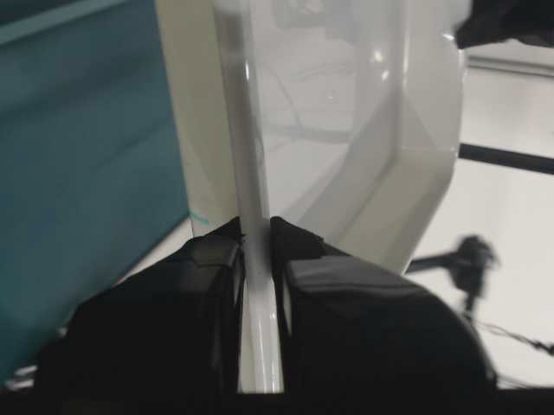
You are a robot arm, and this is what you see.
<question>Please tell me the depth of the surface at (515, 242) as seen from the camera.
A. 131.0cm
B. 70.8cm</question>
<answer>A.</answer>
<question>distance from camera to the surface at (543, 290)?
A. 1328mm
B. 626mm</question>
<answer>A.</answer>
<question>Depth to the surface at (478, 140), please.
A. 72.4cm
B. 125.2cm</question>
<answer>B.</answer>
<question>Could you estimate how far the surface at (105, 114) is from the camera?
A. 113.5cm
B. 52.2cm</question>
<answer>B.</answer>
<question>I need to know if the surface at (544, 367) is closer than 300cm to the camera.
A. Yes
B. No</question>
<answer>A.</answer>
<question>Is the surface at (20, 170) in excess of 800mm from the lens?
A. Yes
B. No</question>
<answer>B.</answer>
